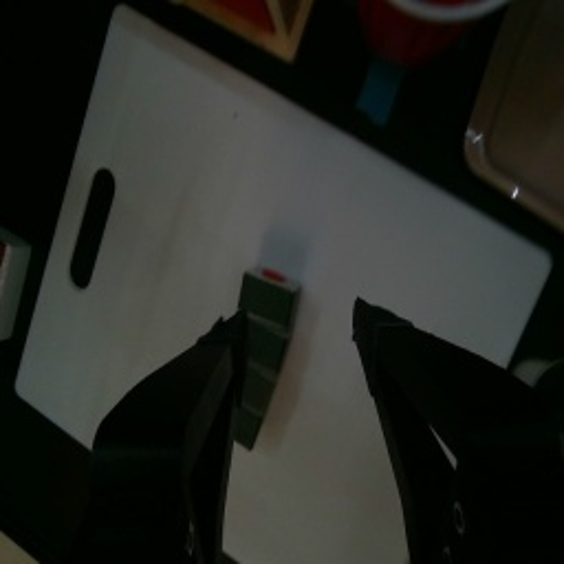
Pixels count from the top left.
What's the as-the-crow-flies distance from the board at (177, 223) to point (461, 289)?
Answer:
~21.7 centimetres
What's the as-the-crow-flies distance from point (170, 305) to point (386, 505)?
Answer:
~20.5 centimetres
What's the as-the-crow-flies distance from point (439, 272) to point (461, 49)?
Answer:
~11.6 centimetres
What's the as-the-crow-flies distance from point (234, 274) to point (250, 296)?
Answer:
~4.6 centimetres
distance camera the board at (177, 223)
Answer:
~27.5 centimetres
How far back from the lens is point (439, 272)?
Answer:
~24.5 centimetres
